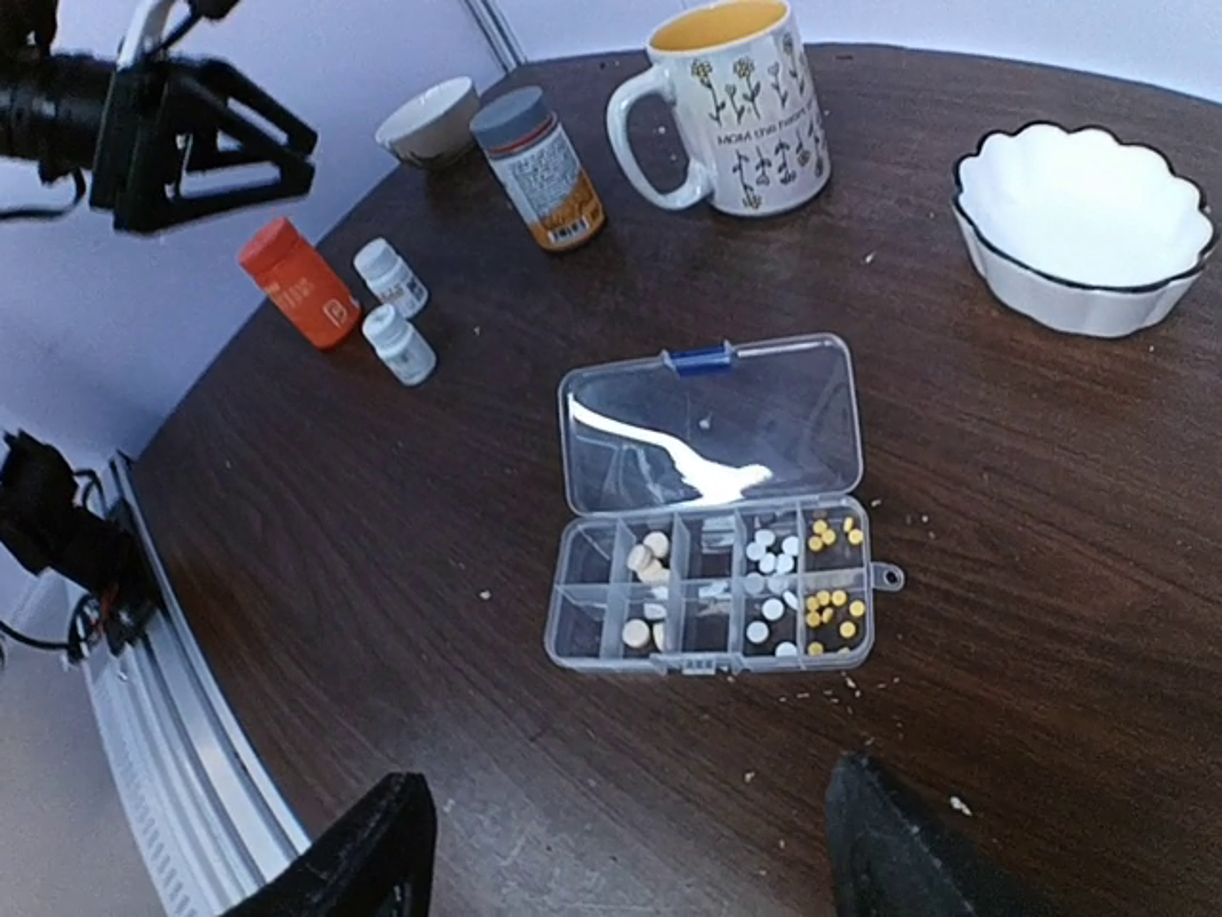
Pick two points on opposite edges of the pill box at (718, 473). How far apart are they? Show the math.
Real span ≈ 13.2 cm
Edges: (715, 347), (725, 672)
Apparent span = √((725 − 715)² + (672 − 347)²) = 325 px
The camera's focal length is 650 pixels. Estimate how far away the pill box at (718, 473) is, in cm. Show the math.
Distance = focal length × real span ÷ apparent span = 650 × 13.2 ÷ 325 = 26.4 cm
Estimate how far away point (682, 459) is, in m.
0.275
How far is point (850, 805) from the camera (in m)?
0.080
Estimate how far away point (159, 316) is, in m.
0.588
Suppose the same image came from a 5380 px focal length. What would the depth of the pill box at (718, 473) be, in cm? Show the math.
Distance = focal length × real span ÷ apparent span = 5380 × 13.2 ÷ 325 = 218.5 cm
